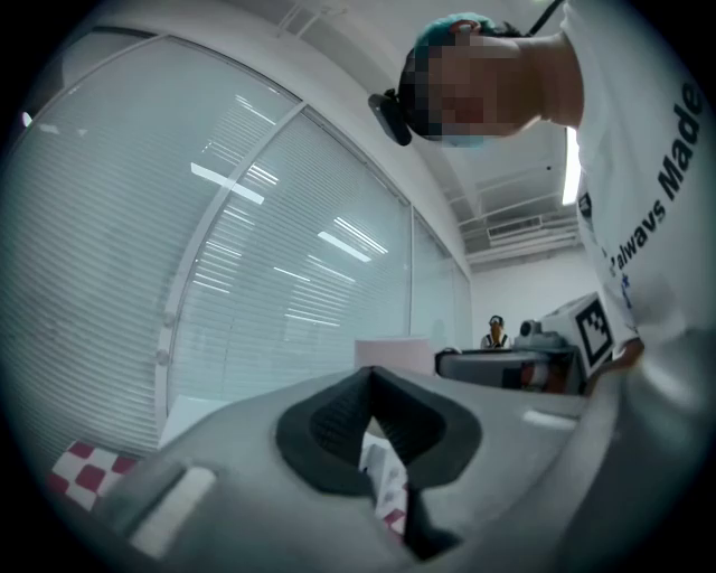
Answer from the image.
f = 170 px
est. distance point (243, 245) to point (281, 301) (millimetres):
226
point (461, 249) to point (247, 328) straight line (millimetres):
3456
d(point (305, 208), point (331, 234)) (millimetres):
166
